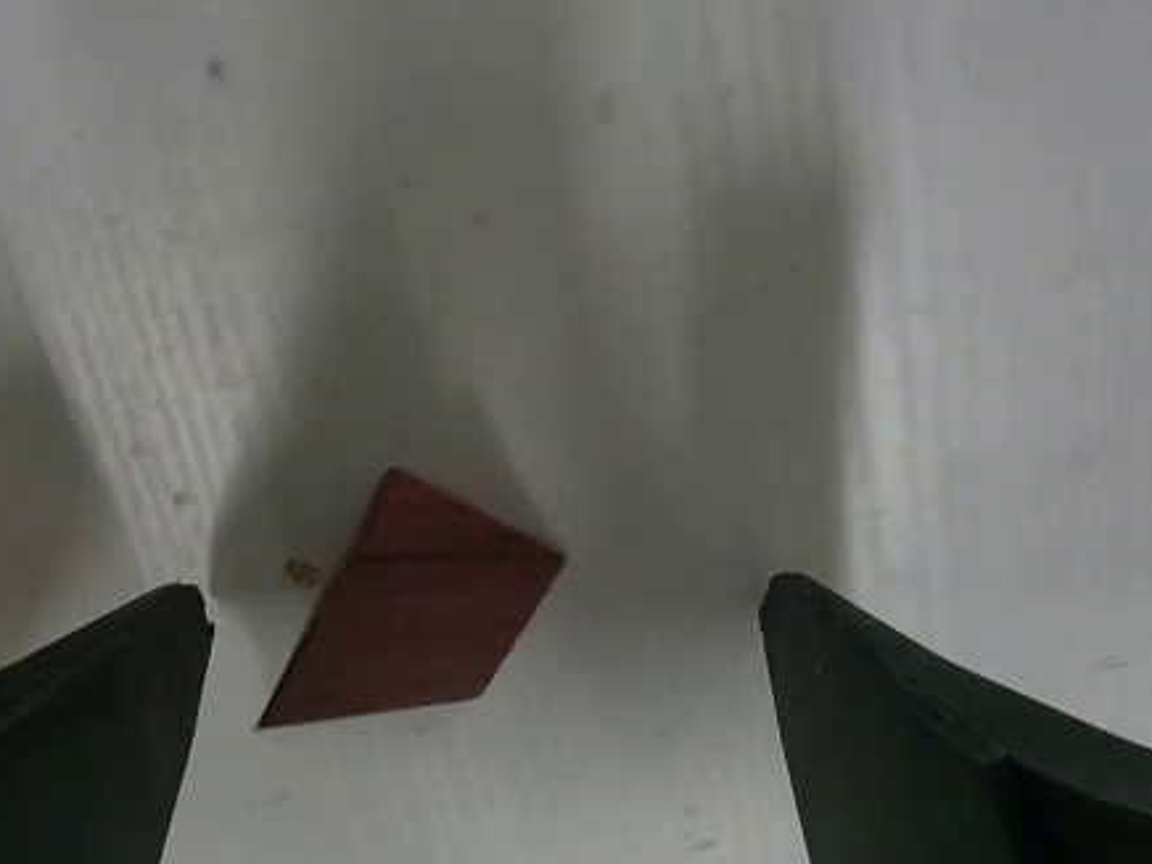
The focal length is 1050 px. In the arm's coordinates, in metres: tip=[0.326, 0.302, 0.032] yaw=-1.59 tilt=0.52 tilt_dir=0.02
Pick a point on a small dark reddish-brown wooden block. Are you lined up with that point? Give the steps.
Small dark reddish-brown wooden block: pixel (437, 593)
Where the gripper would land: (483, 604)
Error right in the picture ≈ -0.006 m
Error up in the picture ≈ 0.006 m
Picture right, in the arm's axes = (cos(yaw), sin(yaw)) = (cos(-1.59), sin(-1.59)) = (-0.019, -1.000)
Picture up, in the arm's axes = (-sin(yaw), cos(yaw)) = (1.000, -0.019)
Move = error right * picture right + error up * picture up = -0.006 * (-0.019, -1.000) + 0.006 * (1.000, -0.019) = (0.006, 0.006) m
Goal = tip + move = (0.326, 0.302) + (0.006, 0.006) = (0.332, 0.308) m
Length of the move = sqrt(0.006^2 + 0.006^2) = 0.008 m
Lined up (within 0.02 m)? 0.008 < 0.02, so yes
